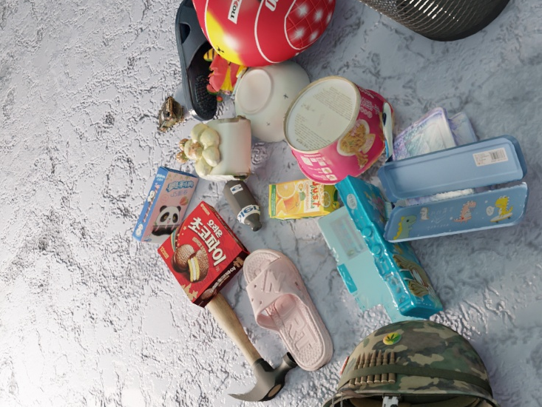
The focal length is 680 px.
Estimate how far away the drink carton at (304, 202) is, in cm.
114.6
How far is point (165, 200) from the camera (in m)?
1.33
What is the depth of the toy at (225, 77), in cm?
129.0
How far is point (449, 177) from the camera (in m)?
0.87
